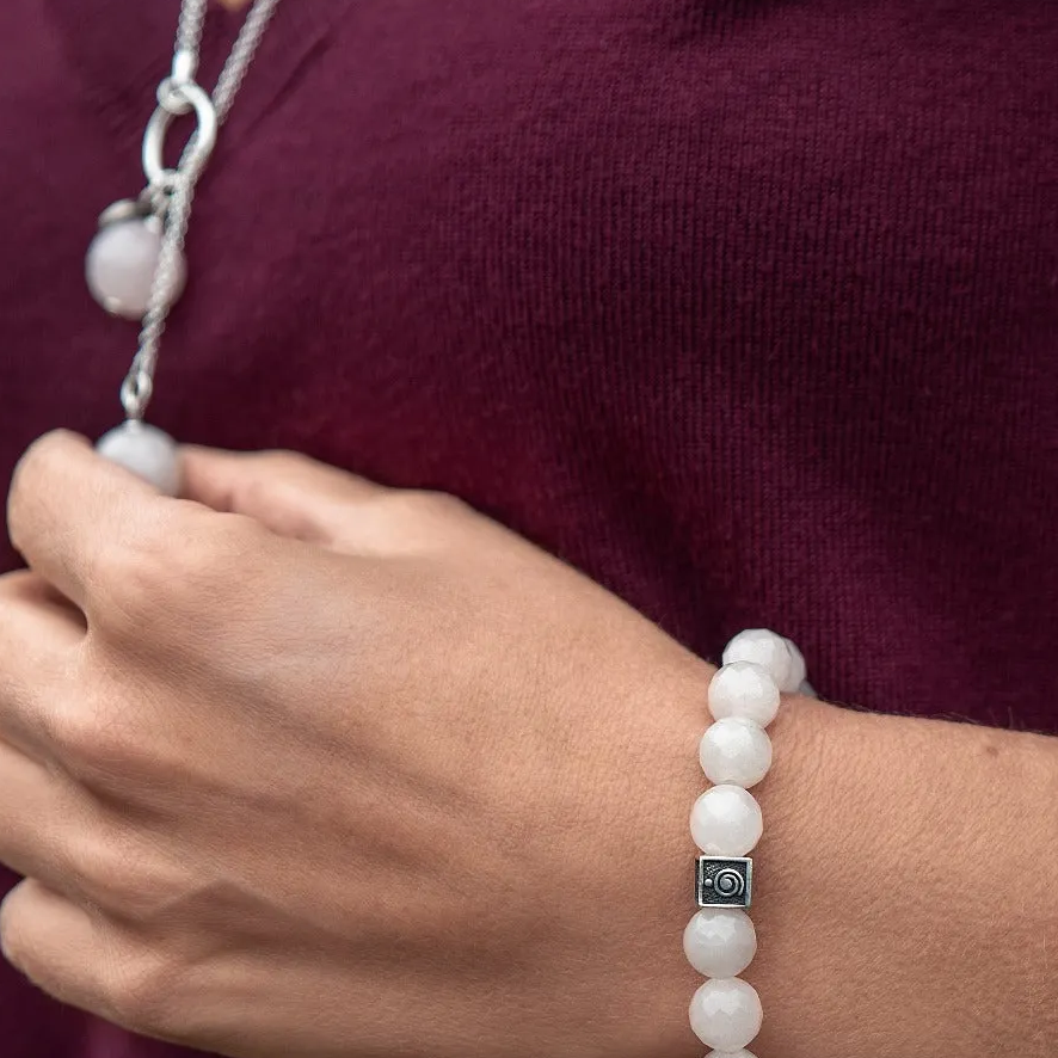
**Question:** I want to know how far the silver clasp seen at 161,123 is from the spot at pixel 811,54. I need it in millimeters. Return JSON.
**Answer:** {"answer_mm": 99}

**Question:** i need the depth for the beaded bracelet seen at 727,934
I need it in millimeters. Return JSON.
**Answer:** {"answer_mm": 298}

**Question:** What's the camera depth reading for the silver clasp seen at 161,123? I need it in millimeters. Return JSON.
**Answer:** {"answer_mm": 355}

